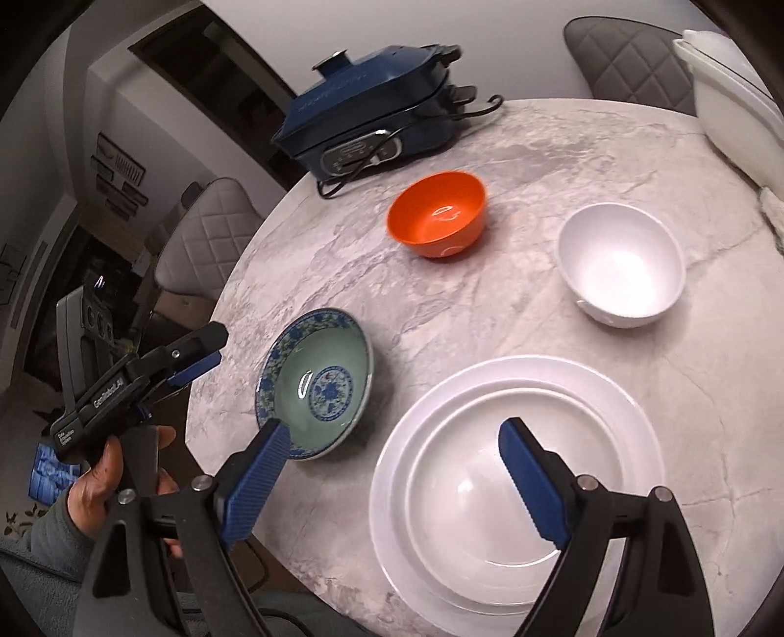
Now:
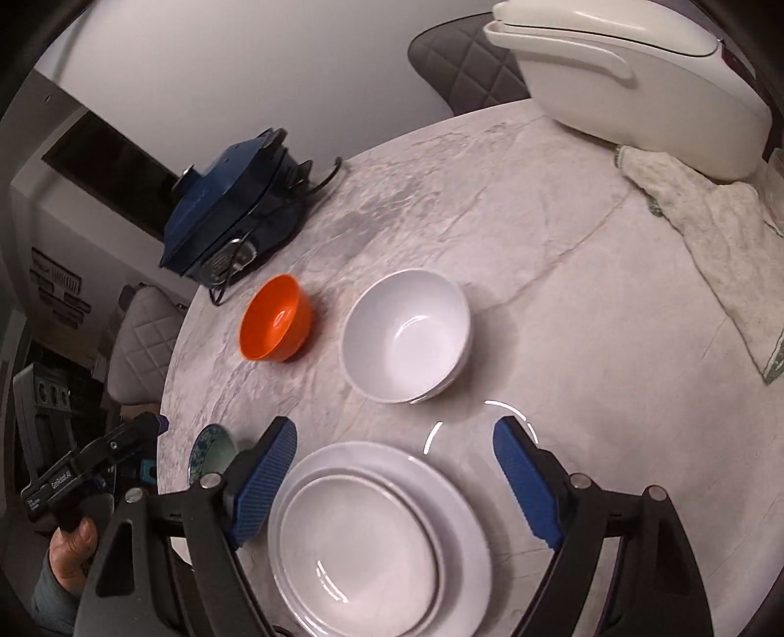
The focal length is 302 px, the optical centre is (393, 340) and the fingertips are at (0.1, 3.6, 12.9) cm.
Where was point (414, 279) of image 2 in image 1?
[629, 216]
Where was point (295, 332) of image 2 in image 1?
[471, 230]
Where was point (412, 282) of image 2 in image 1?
[627, 218]
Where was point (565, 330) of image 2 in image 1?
[724, 312]
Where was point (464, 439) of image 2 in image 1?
[645, 381]
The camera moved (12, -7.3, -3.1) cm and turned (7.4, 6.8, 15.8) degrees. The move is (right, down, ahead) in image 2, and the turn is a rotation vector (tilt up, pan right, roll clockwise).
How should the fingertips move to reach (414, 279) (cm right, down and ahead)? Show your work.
Same point in image 1: (629, 216)
Lens distortion: too large to triangulate
Depth: about 24.2 cm
Right of the camera = (x - centre x) * depth / focal length = (414 - 393) * 24.2 / 302 = 1.7 cm
Down from the camera = (y - centre y) * depth / focal length = (279 - 340) * 24.2 / 302 = -4.9 cm
From the fingertips = (right, down, depth) - fingertips = (1.7, -4.9, 24.2) - (0.1, 3.6, 12.9) = (1.6, -8.5, 11.3) cm
Between the fingers? no
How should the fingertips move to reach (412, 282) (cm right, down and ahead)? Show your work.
Same point in image 1: (627, 218)
Lens distortion: too large to triangulate
Depth: about 24.6 cm
Right of the camera = (x - centre x) * depth / focal length = (412 - 393) * 24.6 / 302 = 1.5 cm
Down from the camera = (y - centre y) * depth / focal length = (282 - 340) * 24.6 / 302 = -4.7 cm
From the fingertips = (right, down, depth) - fingertips = (1.5, -4.7, 24.6) - (0.1, 3.6, 12.9) = (1.4, -8.3, 11.7) cm
Between the fingers? no
